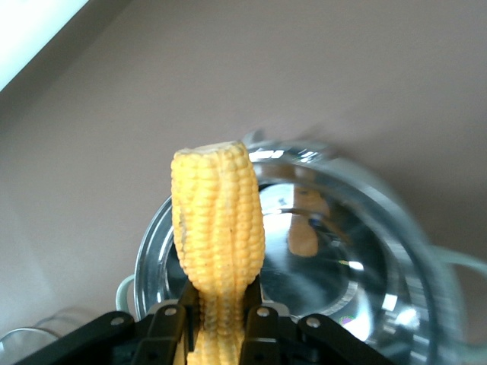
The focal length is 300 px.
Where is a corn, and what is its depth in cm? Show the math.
Location: (217, 212)
Endpoints: (178, 257), (264, 250)
Span in pixels = √((264 - 178)² + (257 - 250)²) = 86 px
Actual span ≈ 4.4 cm
Distance from the camera = focal length × actual span / span in pixels = 300 × 4.4 / 86 = 15.3 cm
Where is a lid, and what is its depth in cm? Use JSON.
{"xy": [348, 258], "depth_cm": 24.2}
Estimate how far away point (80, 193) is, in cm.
45.1
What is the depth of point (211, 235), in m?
0.142
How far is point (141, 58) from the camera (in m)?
0.389
